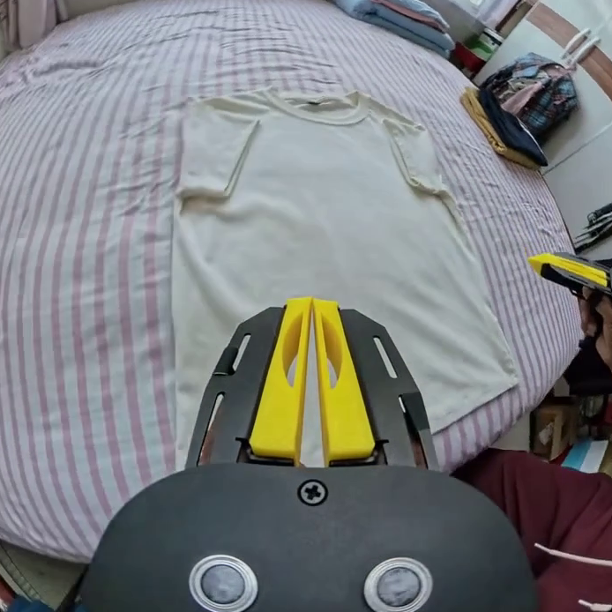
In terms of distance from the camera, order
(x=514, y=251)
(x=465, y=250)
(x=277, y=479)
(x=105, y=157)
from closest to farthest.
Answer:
1. (x=277, y=479)
2. (x=105, y=157)
3. (x=465, y=250)
4. (x=514, y=251)

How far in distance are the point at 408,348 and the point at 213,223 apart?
344mm

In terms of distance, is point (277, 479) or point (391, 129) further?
point (391, 129)

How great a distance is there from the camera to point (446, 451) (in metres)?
0.329

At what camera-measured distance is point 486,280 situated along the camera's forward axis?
45.7 cm

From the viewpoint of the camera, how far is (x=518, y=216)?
1.840 feet

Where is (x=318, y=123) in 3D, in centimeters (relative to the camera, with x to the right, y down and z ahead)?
(2.7, -37.1, 42.5)

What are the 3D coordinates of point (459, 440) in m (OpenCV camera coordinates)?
(0.260, 0.229, 0.341)

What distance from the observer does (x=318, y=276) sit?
1.151ft

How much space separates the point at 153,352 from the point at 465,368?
19.18 inches

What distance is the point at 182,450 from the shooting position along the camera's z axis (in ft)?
0.827

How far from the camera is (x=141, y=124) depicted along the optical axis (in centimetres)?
33.9

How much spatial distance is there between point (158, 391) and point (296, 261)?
255 millimetres

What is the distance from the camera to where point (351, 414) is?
7.1 cm

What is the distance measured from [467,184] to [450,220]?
0.197 m

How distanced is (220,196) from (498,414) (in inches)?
25.18

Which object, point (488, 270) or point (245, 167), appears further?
point (488, 270)

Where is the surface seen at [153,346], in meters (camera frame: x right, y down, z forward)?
(-0.194, 0.052, 0.281)

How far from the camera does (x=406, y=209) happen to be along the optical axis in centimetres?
42.1

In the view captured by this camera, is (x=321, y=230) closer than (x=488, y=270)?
Yes

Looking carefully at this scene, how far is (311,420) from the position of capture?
302mm

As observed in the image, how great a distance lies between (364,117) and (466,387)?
23.40 inches

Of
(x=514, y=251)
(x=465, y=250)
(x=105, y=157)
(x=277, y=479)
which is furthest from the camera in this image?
(x=514, y=251)
